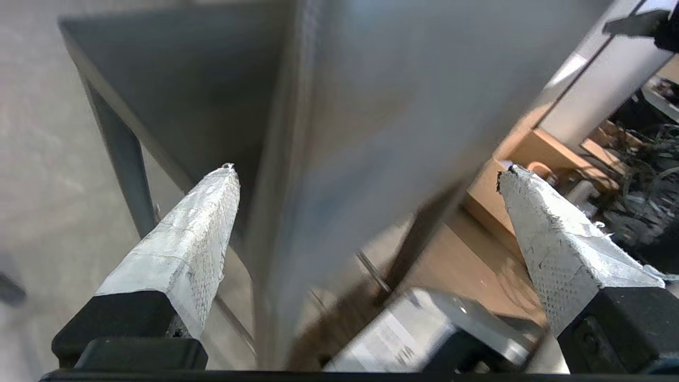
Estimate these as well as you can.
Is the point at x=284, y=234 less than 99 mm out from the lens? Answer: No.
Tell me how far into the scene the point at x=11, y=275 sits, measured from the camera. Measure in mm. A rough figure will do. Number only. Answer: 717
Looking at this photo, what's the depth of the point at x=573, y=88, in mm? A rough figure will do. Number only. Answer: 1070
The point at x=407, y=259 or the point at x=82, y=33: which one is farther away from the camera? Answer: point at x=407, y=259
